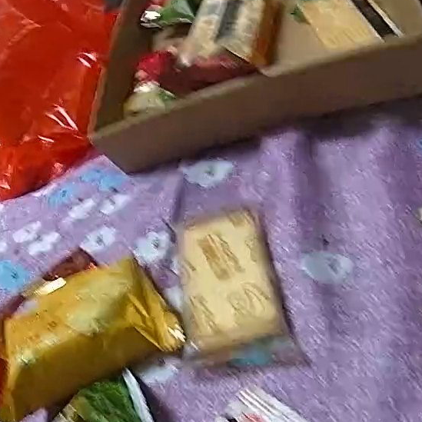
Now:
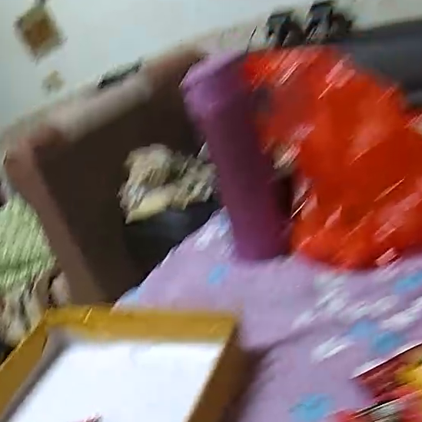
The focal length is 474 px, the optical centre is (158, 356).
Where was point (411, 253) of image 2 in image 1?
[90, 154]
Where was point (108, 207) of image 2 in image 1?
out of view
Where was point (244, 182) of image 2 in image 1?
out of view
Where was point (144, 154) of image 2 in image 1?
out of view
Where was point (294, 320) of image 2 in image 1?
out of view
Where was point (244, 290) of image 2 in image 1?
out of view
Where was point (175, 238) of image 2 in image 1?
out of view
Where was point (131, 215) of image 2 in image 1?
out of view
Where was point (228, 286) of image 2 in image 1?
out of view
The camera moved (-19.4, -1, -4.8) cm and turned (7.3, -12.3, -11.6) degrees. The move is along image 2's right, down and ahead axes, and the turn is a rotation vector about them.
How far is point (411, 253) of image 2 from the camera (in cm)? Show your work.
Same point in image 1: (90, 154)
Lens distortion: too large to triangulate
Depth by eye ≈ 39.5 cm
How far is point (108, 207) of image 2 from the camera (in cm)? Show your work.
Same point in image 1: out of view, so can't triangulate
Depth by eye ≈ 146.6 cm
